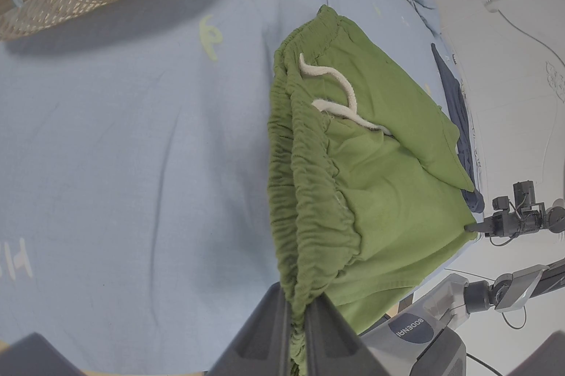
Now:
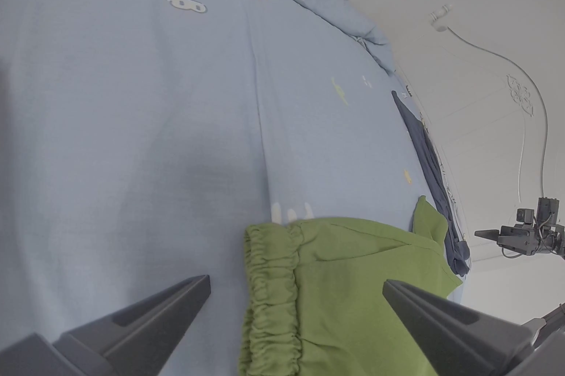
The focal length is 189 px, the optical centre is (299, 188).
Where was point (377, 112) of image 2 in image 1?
[408, 39]
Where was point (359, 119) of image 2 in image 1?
[389, 29]
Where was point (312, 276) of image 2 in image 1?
[343, 35]
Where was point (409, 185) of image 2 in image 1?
[427, 93]
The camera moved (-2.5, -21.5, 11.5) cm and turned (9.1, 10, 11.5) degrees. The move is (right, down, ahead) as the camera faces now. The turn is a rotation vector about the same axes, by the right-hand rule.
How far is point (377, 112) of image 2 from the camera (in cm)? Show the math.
Match in image 1: (408, 39)
Lens distortion: too large to triangulate
Depth by eye ~ 36.6 cm
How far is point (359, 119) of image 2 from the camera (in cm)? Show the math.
Match in image 1: (389, 29)
Lens distortion: too large to triangulate
Depth by eye ~ 27.8 cm
